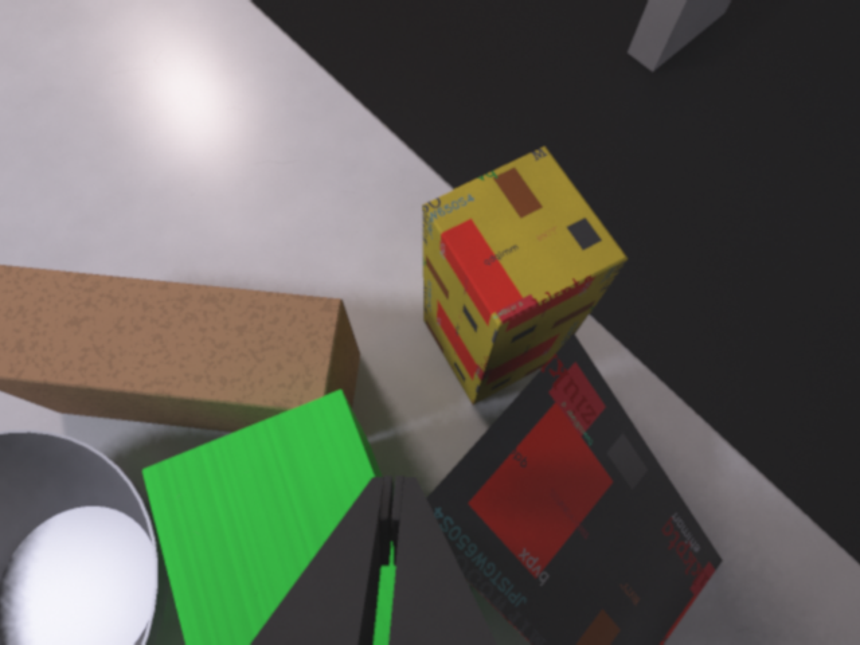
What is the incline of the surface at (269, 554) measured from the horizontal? Approximately 0 deg
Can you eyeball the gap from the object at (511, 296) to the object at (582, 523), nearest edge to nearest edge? Approximately 9 mm
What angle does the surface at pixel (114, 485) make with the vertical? Approximately 25 deg
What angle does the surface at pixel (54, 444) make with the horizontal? Approximately 77 deg
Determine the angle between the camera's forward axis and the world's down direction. Approximately 21 deg
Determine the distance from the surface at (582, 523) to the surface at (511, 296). Approximately 97 mm
